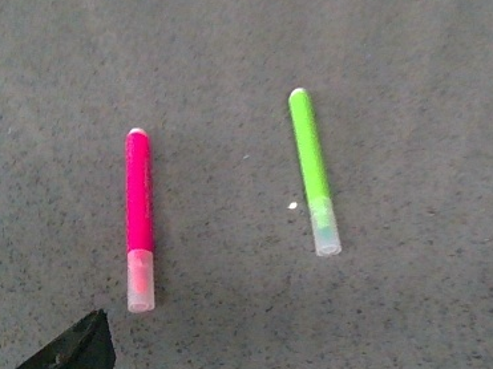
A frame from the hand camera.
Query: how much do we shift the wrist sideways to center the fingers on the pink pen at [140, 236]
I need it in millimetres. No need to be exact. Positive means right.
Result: -91
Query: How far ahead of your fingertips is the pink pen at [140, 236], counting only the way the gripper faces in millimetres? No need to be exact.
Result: 196
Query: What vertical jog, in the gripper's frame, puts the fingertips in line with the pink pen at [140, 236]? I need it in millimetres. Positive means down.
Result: 107
